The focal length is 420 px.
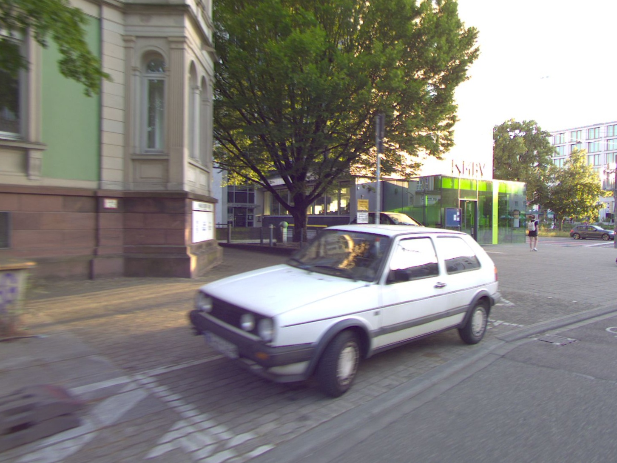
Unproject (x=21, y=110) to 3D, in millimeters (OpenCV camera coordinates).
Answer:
(-5454, -2229, 8237)

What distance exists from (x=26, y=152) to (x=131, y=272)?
2929mm

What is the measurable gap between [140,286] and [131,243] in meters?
1.60

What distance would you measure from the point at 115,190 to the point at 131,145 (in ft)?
3.29

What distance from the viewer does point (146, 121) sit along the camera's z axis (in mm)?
9615

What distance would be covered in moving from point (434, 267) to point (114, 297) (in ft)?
16.7

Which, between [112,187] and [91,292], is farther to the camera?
[112,187]

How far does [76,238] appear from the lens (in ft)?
28.6

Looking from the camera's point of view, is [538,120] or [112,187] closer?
[112,187]

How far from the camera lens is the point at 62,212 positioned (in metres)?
8.52

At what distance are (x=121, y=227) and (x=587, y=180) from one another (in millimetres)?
58001

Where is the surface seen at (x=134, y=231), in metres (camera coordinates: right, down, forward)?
(-3.75, 0.00, 9.29)

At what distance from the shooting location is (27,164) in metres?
8.13

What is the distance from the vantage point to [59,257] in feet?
27.6

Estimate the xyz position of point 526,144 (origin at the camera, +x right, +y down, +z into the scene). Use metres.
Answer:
(29.61, -11.30, 55.87)

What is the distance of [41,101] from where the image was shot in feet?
27.2

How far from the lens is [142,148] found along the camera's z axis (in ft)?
31.6

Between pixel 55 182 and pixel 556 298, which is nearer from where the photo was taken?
pixel 556 298

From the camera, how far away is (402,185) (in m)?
25.8

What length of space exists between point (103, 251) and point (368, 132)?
25.6 ft

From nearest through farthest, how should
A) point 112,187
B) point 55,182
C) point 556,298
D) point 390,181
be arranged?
1. point 556,298
2. point 55,182
3. point 112,187
4. point 390,181

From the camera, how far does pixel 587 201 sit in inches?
2093

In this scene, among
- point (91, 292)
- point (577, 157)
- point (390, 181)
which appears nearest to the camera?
point (91, 292)
